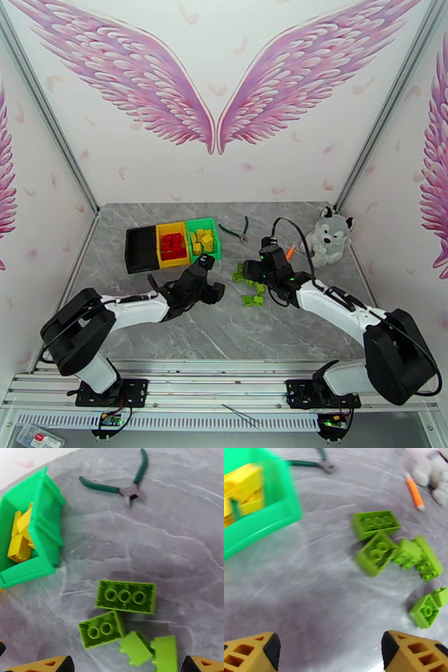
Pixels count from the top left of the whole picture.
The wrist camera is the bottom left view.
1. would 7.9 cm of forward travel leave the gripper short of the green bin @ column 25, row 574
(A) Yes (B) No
(A) Yes
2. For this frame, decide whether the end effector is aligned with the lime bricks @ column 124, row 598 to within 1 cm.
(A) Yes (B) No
(B) No
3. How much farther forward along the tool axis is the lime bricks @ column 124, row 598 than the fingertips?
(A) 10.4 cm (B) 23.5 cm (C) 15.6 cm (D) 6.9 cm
(A) 10.4 cm
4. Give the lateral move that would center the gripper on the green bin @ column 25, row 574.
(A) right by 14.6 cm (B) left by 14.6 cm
(B) left by 14.6 cm
